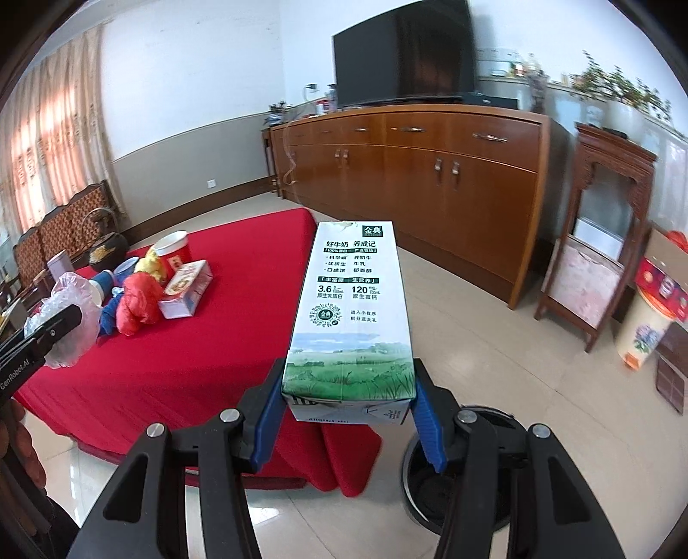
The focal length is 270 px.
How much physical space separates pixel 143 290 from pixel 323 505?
0.570m

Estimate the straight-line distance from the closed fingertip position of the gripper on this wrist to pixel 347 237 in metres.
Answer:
0.085

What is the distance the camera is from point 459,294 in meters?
1.061

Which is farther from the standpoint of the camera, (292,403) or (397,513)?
(397,513)

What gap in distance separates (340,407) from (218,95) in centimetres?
316.3

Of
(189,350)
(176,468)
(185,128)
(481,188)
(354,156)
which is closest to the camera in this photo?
(176,468)

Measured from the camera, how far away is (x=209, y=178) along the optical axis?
236.5cm

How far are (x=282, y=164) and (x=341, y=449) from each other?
2401 millimetres

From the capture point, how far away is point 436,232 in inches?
45.54

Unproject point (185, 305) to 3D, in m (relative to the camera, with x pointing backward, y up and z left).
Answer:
(-0.321, -0.012, 0.229)

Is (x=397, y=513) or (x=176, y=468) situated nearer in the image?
(x=176, y=468)

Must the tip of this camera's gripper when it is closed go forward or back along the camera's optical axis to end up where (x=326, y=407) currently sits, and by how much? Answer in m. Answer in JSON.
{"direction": "back", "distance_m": 0.029}

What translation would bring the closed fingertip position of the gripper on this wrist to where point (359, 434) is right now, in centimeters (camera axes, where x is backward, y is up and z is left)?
(-23.1, -17.1, -1.6)

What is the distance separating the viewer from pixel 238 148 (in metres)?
2.366

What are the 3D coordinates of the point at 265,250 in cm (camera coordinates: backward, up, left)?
(-47.9, 8.9, 15.6)

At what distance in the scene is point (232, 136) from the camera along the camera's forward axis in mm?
2258

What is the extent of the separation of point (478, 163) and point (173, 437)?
1.079 meters

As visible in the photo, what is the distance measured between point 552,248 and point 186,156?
317.2 centimetres

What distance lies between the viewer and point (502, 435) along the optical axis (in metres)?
0.067

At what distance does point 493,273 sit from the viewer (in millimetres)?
982

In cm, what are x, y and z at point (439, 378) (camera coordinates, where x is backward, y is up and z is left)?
(-74.0, -24.8, -27.9)

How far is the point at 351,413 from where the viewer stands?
0.338ft

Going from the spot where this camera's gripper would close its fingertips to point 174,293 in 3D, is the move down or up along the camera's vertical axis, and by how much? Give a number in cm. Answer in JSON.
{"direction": "up", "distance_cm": 4.1}

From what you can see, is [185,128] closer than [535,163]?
No

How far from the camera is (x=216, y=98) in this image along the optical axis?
6.349 feet

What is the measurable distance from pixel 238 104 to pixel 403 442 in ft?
10.431

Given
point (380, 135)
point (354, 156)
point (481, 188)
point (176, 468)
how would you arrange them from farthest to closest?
point (354, 156), point (380, 135), point (481, 188), point (176, 468)
